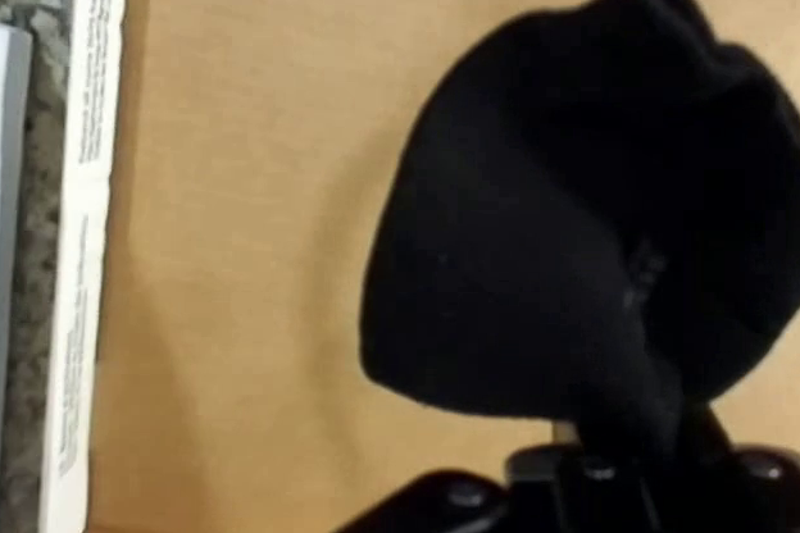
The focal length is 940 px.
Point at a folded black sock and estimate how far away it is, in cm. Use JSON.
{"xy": [509, 267], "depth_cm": 13.5}
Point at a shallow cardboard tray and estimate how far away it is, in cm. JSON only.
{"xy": [239, 304], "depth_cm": 38.3}
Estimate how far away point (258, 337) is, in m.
0.388
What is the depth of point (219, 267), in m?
0.376
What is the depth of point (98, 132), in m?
0.338
